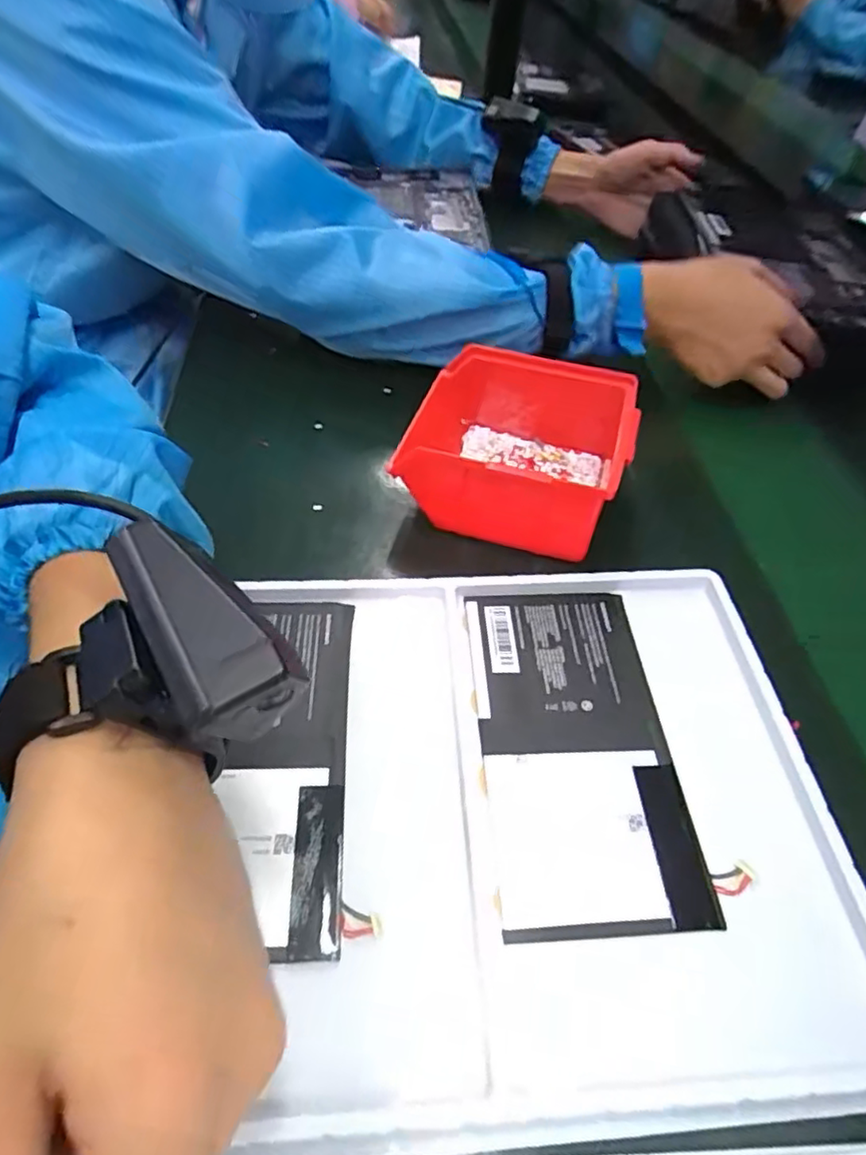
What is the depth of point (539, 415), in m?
0.375
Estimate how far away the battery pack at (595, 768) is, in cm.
31.0
